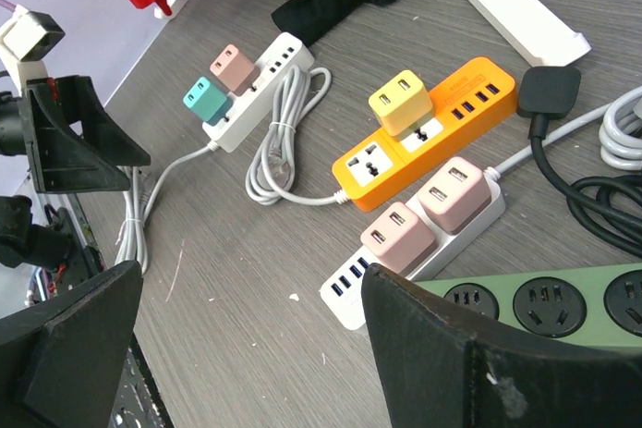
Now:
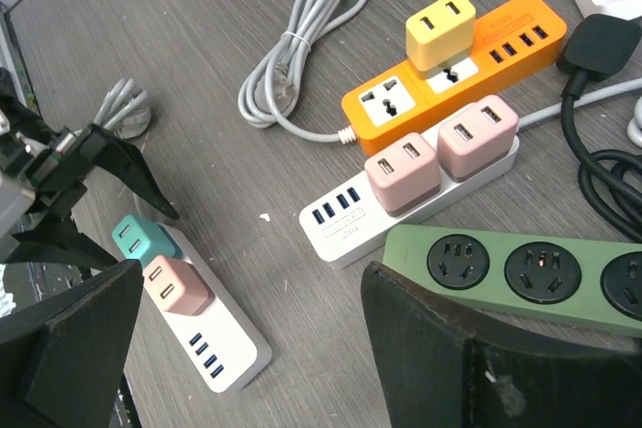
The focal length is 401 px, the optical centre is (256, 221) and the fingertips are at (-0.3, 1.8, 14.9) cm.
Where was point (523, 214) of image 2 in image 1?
[527, 251]
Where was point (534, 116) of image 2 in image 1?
[512, 159]
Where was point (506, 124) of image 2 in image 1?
[473, 179]
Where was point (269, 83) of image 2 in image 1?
[266, 166]
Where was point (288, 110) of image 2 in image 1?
[289, 184]
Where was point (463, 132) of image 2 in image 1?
[438, 193]
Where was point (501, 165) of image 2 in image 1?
[490, 211]
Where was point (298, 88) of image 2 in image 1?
[293, 163]
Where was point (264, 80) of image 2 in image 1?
[262, 165]
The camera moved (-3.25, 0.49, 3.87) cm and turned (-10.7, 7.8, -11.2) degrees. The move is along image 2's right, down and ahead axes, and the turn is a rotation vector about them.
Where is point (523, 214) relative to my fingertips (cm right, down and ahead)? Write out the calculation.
Match in image 1: (527, 251)
Lens distortion: small
With the camera's turn undone = (527, 251) rotated by (10.7, -7.8, 11.2) degrees = (449, 220)
Disparity in x = 449 - 523 = -74 px
Pixels from centre = 449 - 256 = 193 px
Depth = (focal length × move right - pixels from centre × move ahead) / disparity = (401 × (-3.25) - 193 × 3.87) / (-74) = (-1303.25 - 746.91) / (-74) = -2050.16 / (-74) = 27.7 cm
Right of the camera ≈ 18.7 cm
Down from the camera ≈ -0.4 cm
Offset = (right, down, depth) - fingertips = (18.7, -0.4, 27.7) - (-0.3, 1.8, 14.9) = (19.0, -2.2, 12.8) cm
Between the fingers? no
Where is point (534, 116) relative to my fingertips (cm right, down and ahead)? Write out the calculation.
Match in image 1: (512, 159)
Lens distortion: small
With the camera's turn undone = (512, 159) rotated by (10.7, -7.8, 11.2) degrees = (462, 132)
Disparity in x = 462 - 534 = -72 px
Pixels from centre = 462 - 256 = 206 px
Depth = (focal length × move right - pixels from centre × move ahead) / disparity = (401 × (-3.25) - 206 × 3.87) / (-72) = (-1303.25 - 797.22) / (-72) = -2100.47 / (-72) = 29.2 cm
Right of the camera ≈ 20.5 cm
Down from the camera ≈ -7.8 cm
Offset = (right, down, depth) - fingertips = (20.5, -7.8, 29.2) - (-0.3, 1.8, 14.9) = (20.8, -9.6, 14.3) cm
Between the fingers? no
